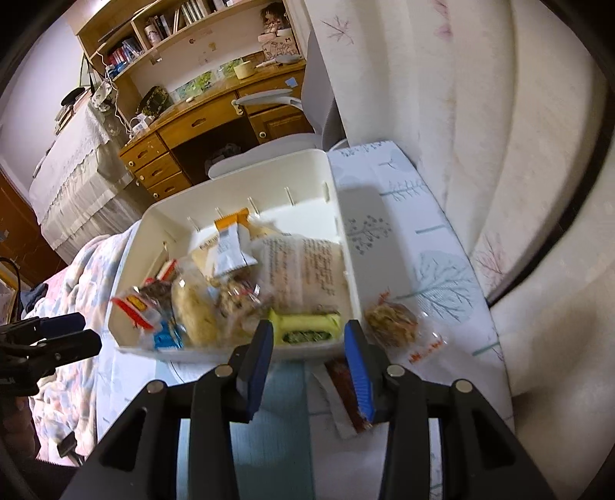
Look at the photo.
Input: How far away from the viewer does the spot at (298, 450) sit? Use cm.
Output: 18.5cm
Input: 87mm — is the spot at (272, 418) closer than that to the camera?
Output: no
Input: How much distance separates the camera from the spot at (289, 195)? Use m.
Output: 0.339m
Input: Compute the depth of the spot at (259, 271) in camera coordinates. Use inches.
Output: 9.0in
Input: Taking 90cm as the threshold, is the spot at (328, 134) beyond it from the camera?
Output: no
